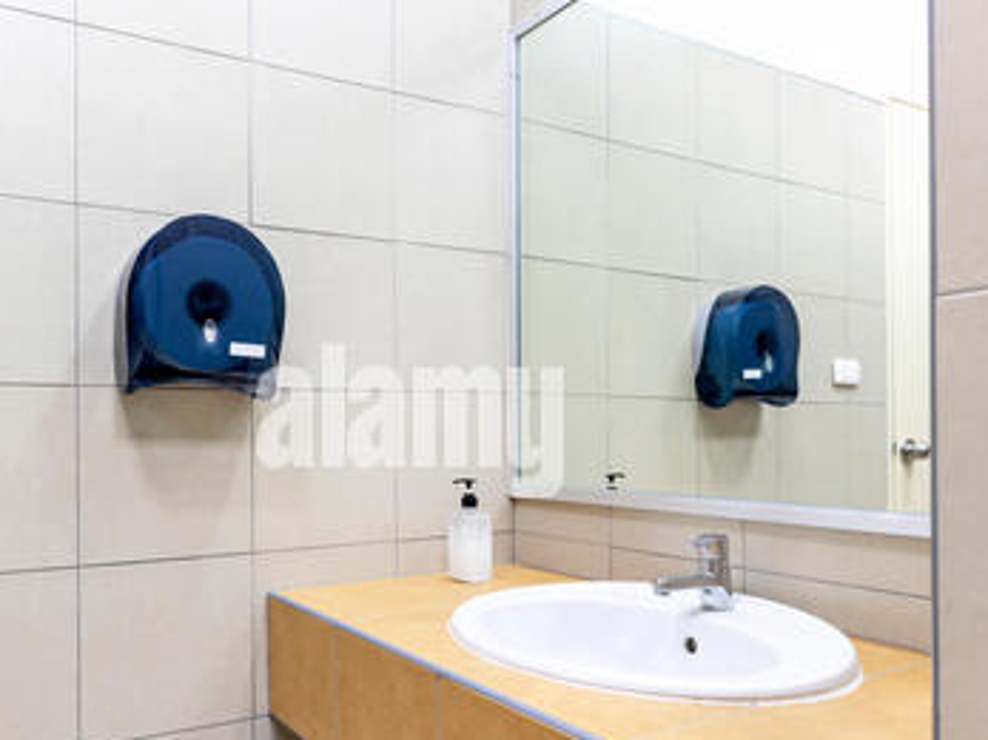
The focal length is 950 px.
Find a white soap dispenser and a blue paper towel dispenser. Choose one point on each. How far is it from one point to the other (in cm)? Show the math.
White soap dispenser: at (471, 539), depth ≈ 156.1 cm
Blue paper towel dispenser: at (200, 311), depth ≈ 134.3 cm
Gap in the image plane ≈ 52.3 cm
Depth gap = 156.1 - 134.3 = 21.8 cm
Straight-line distance = √(gap in the image plane² + depth gap²) = √(52.3² + 21.8²) = 56.7 cm
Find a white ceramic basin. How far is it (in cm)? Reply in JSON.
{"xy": [659, 641], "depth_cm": 129.5}
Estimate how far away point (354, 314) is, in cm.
157.7
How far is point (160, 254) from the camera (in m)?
1.317
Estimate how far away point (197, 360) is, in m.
1.325
